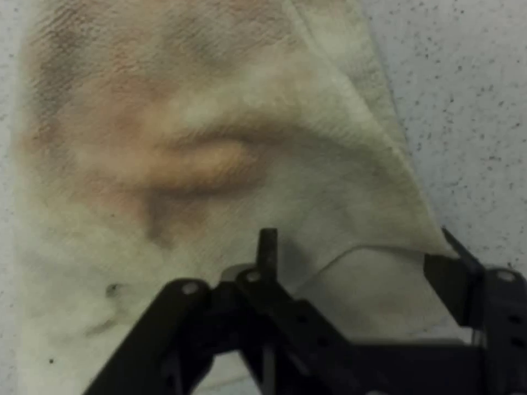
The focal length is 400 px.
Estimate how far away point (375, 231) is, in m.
0.177
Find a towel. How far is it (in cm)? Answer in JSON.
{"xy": [208, 130], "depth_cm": 16.8}
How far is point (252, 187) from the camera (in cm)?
17.7
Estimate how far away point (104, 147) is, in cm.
17.7
